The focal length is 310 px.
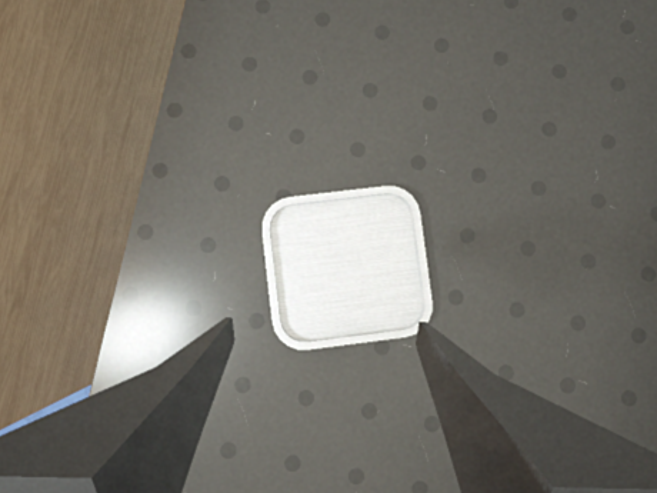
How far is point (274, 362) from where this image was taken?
0.885ft

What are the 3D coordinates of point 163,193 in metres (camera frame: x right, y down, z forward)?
(-0.149, -0.047, 0.279)

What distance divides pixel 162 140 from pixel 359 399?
292mm

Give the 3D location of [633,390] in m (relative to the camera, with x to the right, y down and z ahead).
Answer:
(0.275, 0.130, 0.276)

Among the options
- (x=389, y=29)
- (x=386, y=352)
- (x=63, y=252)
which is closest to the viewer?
(x=386, y=352)

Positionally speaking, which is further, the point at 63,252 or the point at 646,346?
the point at 63,252

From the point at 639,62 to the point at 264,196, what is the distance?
1.233ft

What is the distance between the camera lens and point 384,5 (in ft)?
0.976

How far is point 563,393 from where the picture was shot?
27.4 cm

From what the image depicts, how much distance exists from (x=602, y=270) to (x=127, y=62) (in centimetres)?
87.5

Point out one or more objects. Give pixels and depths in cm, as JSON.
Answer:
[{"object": "tray", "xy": [346, 267], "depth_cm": 27.5}]

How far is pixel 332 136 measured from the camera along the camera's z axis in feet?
0.940

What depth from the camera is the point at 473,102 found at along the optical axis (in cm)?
29.3

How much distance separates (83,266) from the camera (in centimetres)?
64.3

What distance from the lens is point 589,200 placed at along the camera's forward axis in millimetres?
288

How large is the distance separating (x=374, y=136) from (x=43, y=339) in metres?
0.709

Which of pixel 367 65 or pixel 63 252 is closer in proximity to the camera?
pixel 367 65

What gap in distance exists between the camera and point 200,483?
0.854 feet
